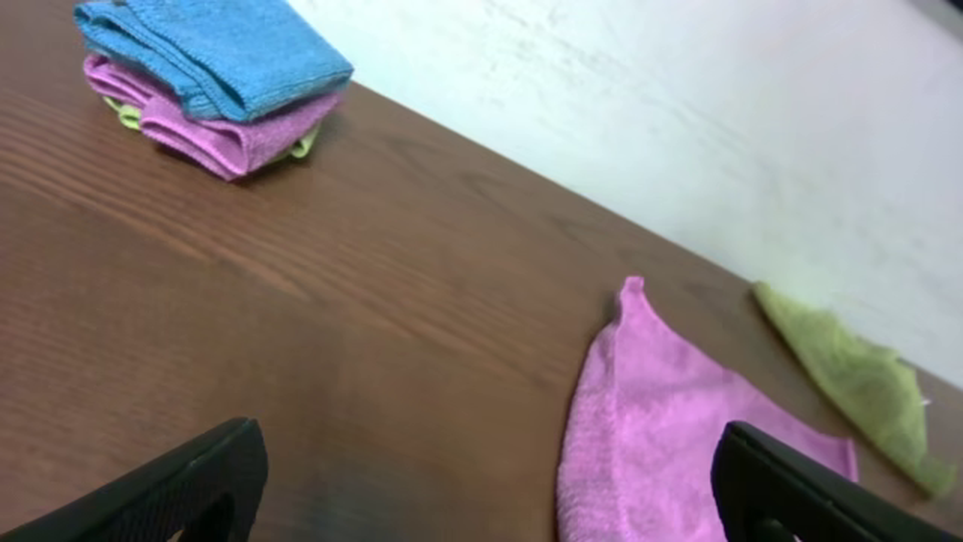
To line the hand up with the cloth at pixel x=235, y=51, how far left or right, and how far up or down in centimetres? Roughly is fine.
16 cm left; 6 cm up.
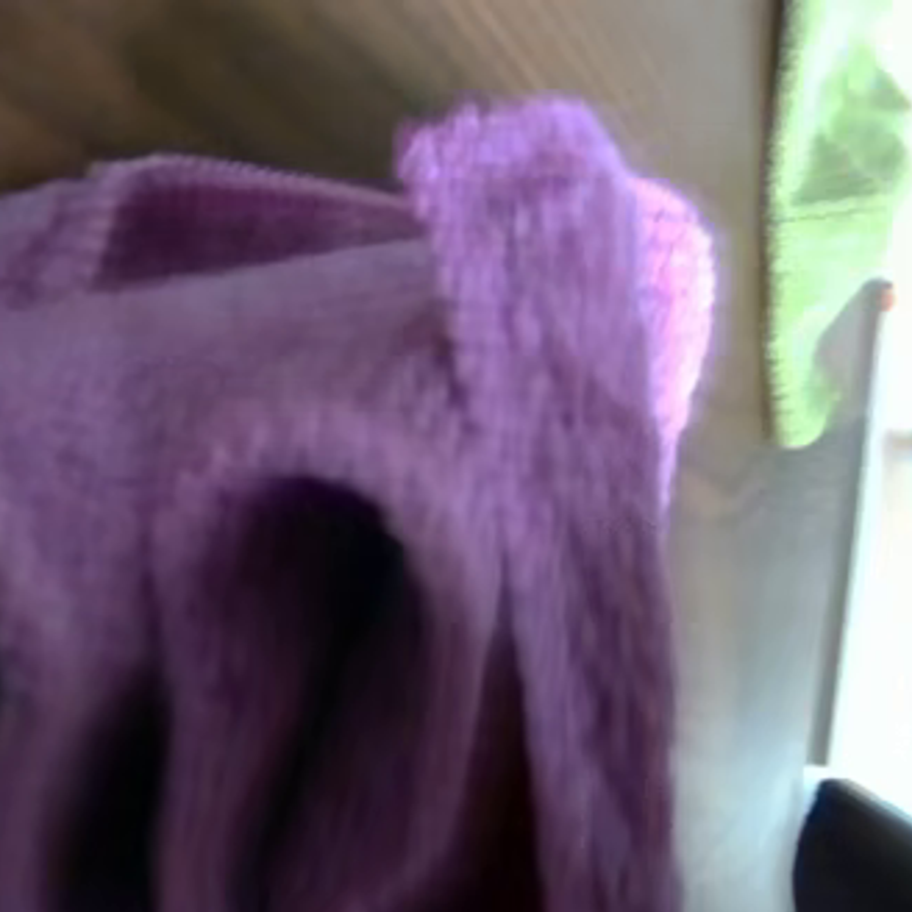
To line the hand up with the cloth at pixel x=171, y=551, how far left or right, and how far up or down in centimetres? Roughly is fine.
1 cm left; 5 cm up.
